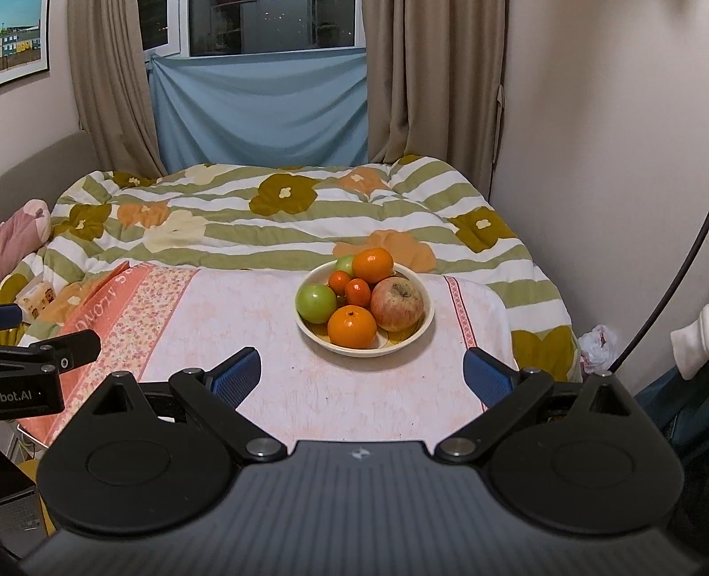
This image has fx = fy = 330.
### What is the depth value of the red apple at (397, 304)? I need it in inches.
16.2 in

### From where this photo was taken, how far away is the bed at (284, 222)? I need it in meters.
1.038 m

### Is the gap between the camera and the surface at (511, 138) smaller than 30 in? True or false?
false

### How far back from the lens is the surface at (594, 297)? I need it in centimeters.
84.0 cm

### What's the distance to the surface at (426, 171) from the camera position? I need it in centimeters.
124.2 cm

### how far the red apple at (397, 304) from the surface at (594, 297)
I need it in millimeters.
811 mm

